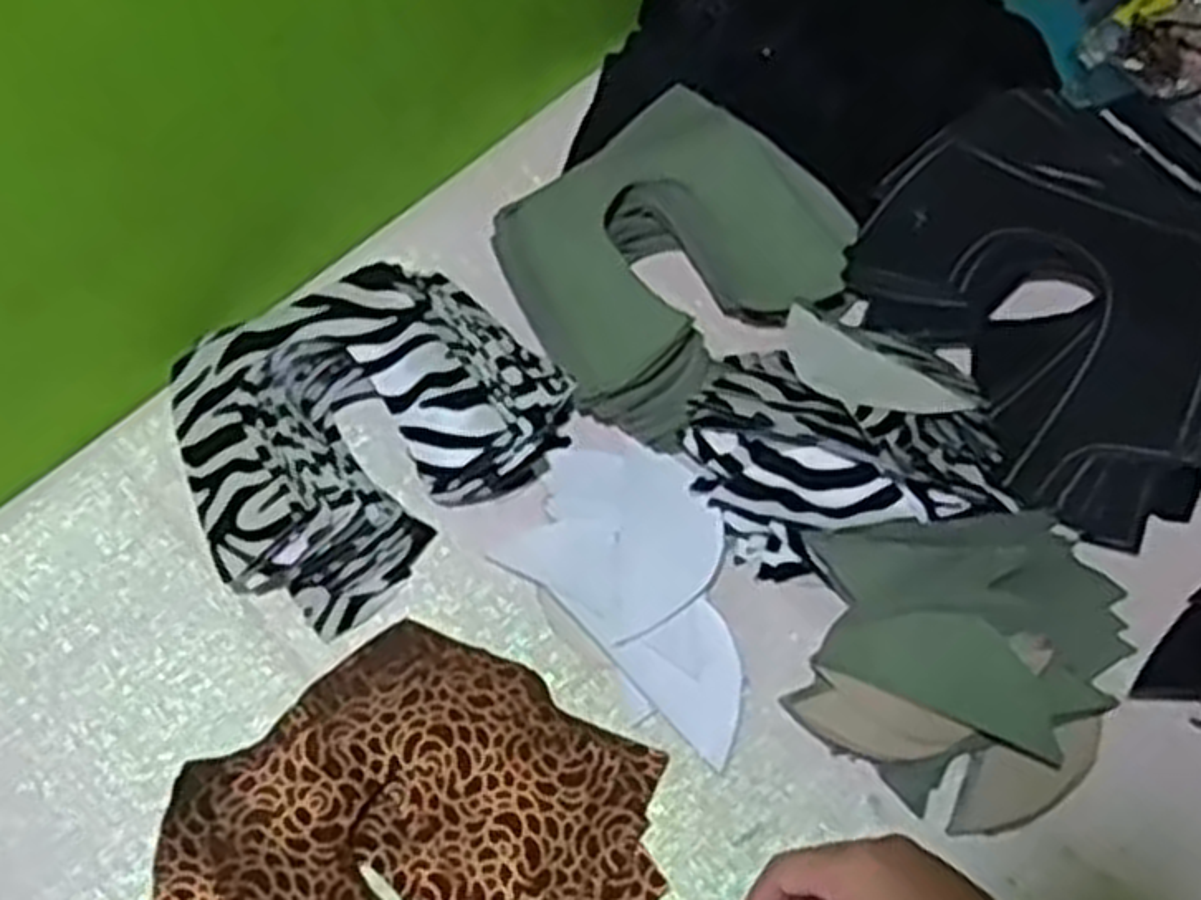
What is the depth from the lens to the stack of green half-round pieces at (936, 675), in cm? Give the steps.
Opposite edges: (781, 699), (1118, 701)
True size across the view ≈ 15.0 cm
Apparent size = √((1118 - 781)² + (701 - 699)²) = 337 px
Focal length ≈ 1260 px
Distance from the camera = focal length · true size / apparent size = 1260 · 15.0 / 337 = 56.1 cm
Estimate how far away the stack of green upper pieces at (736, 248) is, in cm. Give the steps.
Opposite edges: (578, 406), (814, 177)
True size across the view ≈ 17.1 cm
Apparent size = √((814 - 578)² + (406 - 177)²) = 329 px
Distance from the camera = focal length · true size / apparent size = 1260 · 17.1 / 329 = 65.5 cm
